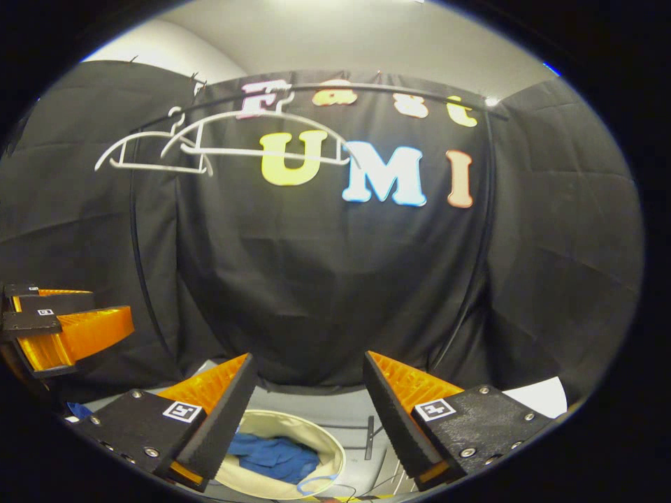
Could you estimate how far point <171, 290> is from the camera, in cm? 87.7
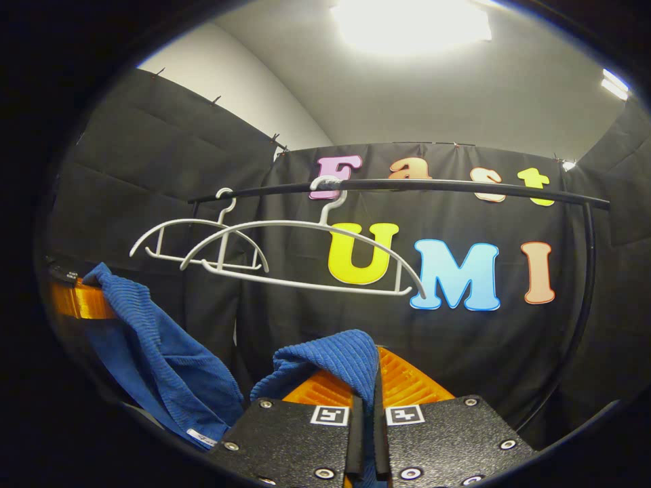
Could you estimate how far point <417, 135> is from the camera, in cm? 222.2
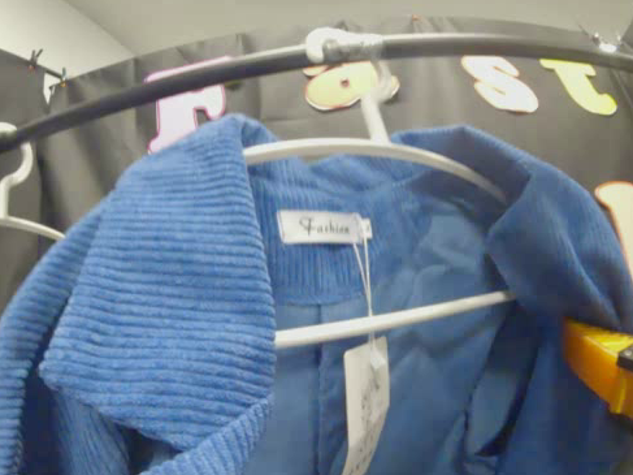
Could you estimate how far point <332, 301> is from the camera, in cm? 19.5
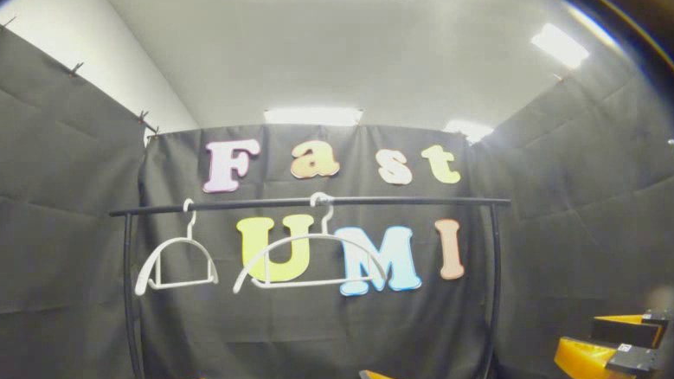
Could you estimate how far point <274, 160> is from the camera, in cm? 135.7
